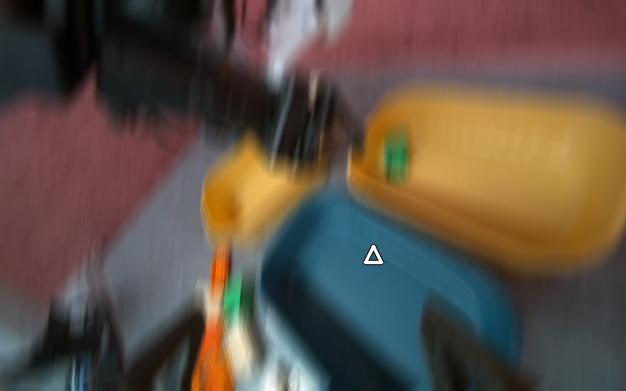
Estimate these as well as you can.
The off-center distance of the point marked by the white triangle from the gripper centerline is 8 cm right.
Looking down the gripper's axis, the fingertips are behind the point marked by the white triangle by 17 cm.
